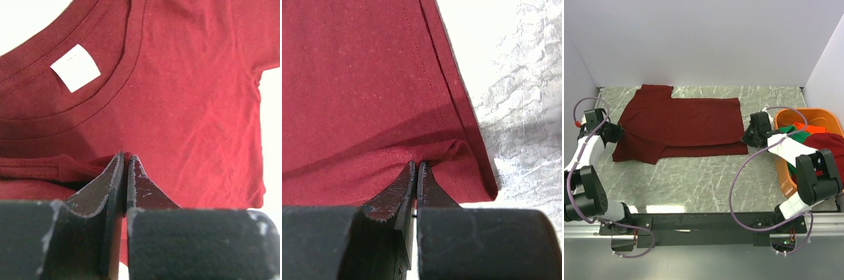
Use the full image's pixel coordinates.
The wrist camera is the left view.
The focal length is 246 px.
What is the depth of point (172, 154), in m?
0.346
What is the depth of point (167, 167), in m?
0.349
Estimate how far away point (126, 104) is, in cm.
26.2
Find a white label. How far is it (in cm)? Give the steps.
Position in the image: (76, 67)
Edge pixels: (64, 54), (87, 83)
Span in pixels = sqrt((87 - 64)^2 + (83 - 54)^2) = 37 px
Actual span: about 3.1 cm
Distance from the camera = focal length * actual span / span in pixels = 246 * 3.1 / 37 = 20.6 cm
